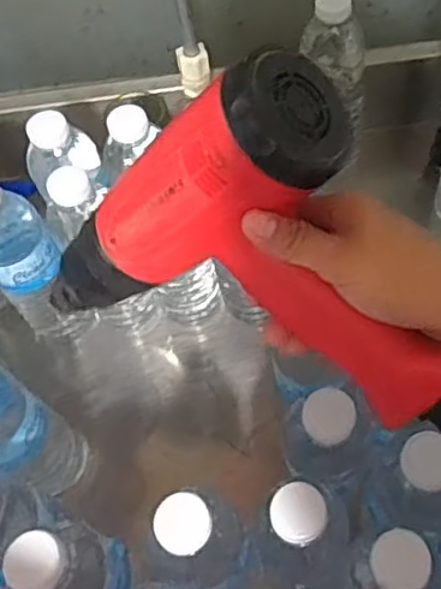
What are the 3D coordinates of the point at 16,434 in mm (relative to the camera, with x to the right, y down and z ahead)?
(-141, 96, 493)

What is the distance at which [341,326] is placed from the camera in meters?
0.336

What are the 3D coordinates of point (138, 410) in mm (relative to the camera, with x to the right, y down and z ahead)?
(-79, 113, 690)

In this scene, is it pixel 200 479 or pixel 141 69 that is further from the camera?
pixel 141 69

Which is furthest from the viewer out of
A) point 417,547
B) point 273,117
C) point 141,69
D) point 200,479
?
point 141,69

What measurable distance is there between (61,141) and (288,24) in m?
0.314

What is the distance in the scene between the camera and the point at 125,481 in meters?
0.681

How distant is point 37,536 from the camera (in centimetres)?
38.9

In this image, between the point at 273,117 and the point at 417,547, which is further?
the point at 417,547

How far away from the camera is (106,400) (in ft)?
2.263

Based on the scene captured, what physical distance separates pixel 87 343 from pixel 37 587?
0.326 m

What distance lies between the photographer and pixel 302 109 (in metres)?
0.309

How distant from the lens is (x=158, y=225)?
35.8cm

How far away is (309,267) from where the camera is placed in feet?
1.071

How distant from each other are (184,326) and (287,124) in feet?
1.342

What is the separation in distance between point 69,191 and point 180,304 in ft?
0.670

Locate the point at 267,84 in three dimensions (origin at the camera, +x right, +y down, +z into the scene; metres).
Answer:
(0.021, -0.095, 0.298)

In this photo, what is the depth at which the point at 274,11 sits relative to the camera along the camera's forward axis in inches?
27.66

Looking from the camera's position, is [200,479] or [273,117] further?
[200,479]

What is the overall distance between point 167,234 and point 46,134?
226 mm

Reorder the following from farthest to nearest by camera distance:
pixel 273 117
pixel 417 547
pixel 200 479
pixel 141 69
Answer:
pixel 141 69, pixel 200 479, pixel 417 547, pixel 273 117

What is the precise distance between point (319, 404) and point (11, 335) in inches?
15.43

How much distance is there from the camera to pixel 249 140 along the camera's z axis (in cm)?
29.6
